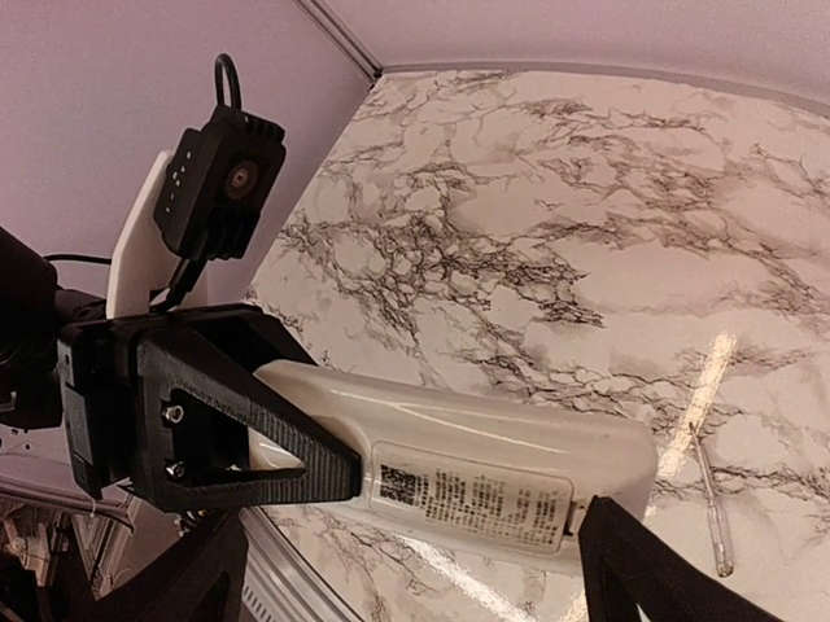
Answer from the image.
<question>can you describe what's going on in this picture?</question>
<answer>a black robot gripper with a small camera mounted on it is holding a pale, rounded object that has a printed label on its side. below it is a white marble-patterned surface with a thin tool lying on the right. plain light-colored walls surround the work area.</answer>
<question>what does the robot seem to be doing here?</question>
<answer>holding a white labeled object</answer>
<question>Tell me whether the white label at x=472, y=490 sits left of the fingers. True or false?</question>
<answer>False</answer>
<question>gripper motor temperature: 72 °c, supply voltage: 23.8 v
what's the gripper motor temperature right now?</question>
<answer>72 °c</answer>
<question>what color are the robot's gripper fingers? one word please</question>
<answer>black</answer>
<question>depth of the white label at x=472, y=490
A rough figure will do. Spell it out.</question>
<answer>Eleven centimetres</answer>
